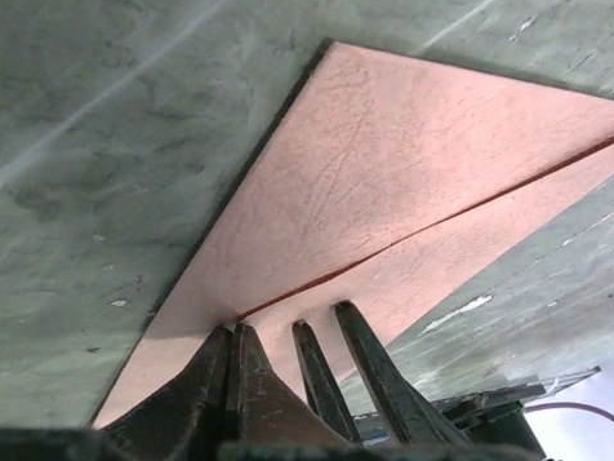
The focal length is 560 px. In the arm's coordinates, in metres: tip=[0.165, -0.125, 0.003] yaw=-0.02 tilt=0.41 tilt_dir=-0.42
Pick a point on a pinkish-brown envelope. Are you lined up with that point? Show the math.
Pinkish-brown envelope: at (426, 158)
Where the gripper would land: (229, 326)
Error right in the image ~ 0.042 m
Error up in the image ~ 0.054 m
Image right, in the arm's axes = (cos(yaw), sin(yaw)) = (cos(-0.02), sin(-0.02)) = (1.000, -0.020)
Image up, in the arm's axes = (-sin(yaw), cos(yaw)) = (0.020, 1.000)
Move = error right * image right + error up * image up = 0.042 * (1.000, -0.020) + 0.054 * (0.020, 1.000) = (0.043, 0.053) m
Goal = tip + move = (0.165, -0.125) + (0.043, 0.053) = (0.208, -0.072) m
Distance to move = sqrt(0.043**2 + 0.053**2) = 0.068 m
Lined up (within 0.02 m)? 0.068 >= 0.02, so no
